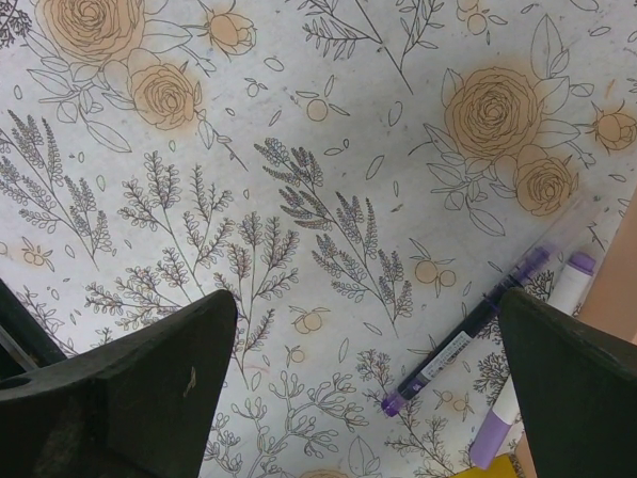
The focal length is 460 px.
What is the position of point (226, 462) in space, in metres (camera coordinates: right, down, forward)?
(-0.048, 0.120, 0.252)

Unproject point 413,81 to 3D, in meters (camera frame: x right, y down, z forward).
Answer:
(0.041, -0.067, 0.194)

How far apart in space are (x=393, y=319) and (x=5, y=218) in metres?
0.184

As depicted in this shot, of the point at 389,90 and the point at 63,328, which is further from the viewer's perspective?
the point at 63,328

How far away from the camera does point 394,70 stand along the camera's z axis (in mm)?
194

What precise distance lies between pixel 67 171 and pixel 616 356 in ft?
0.720

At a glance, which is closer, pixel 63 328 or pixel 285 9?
pixel 285 9

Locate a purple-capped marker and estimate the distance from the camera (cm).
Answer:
(494, 433), 22.7 cm

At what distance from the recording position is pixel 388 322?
0.224m

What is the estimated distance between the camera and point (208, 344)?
128mm

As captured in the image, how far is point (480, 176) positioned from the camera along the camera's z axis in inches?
7.98

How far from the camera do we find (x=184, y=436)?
11.1 cm

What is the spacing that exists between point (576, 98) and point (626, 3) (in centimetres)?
4.2

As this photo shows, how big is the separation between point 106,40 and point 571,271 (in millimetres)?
226

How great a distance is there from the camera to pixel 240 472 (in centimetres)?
25.3

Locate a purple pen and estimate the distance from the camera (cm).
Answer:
(467, 332), 21.4 cm

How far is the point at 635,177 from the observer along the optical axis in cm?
19.7

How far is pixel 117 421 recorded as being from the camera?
84 millimetres
